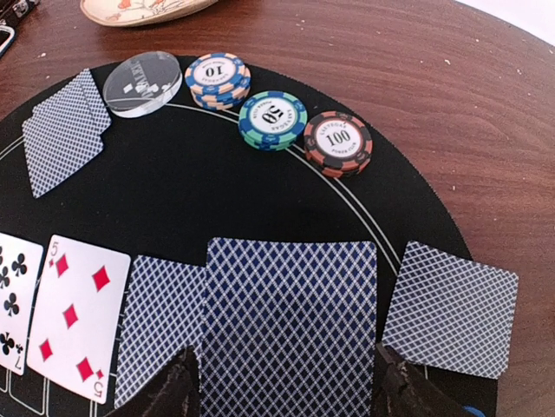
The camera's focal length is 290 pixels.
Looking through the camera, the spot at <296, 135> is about 0.162 metres away.
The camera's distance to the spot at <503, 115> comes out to 0.199 metres.
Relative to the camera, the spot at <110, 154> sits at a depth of 0.166 metres.
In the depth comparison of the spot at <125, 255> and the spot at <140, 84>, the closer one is the spot at <125, 255>.
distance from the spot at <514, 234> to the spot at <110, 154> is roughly 0.274 metres
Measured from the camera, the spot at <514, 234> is 0.157 metres away.
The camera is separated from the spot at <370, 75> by 0.202 metres.
